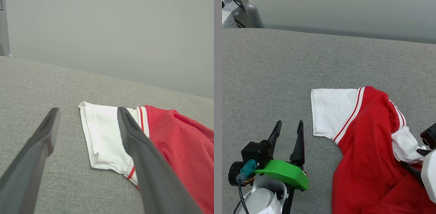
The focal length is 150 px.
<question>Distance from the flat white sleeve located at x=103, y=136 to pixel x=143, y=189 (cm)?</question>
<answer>16.7 cm</answer>
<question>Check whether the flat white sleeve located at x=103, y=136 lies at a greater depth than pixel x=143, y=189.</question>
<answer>yes</answer>
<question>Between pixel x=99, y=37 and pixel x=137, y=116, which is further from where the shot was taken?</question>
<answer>pixel x=99, y=37</answer>
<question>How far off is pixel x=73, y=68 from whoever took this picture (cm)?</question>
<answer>64.1 cm</answer>
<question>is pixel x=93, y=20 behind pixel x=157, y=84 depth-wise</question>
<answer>no</answer>
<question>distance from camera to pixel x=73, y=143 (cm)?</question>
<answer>21.0 cm</answer>
